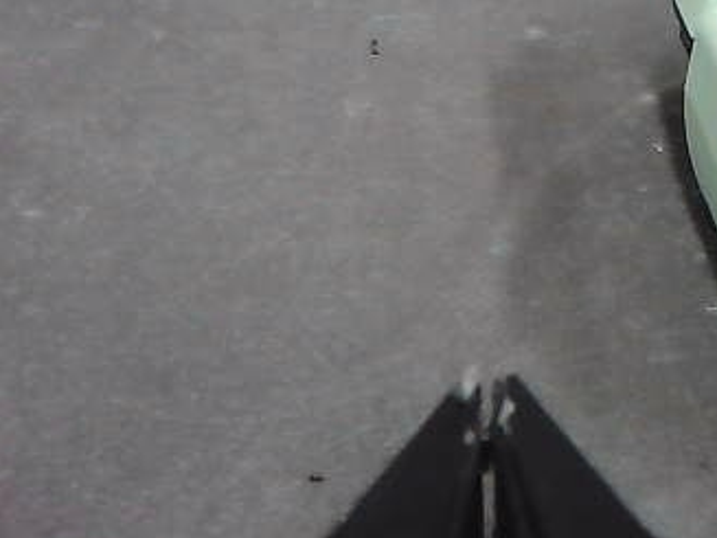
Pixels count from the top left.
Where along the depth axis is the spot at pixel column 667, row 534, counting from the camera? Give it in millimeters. I'd estimate 244 mm.
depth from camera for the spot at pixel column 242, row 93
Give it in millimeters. 431 mm or so.
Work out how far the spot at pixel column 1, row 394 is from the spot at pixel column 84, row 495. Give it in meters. I'd say 0.049 m.
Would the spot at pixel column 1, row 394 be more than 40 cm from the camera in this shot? no
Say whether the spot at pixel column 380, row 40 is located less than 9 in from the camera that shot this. no
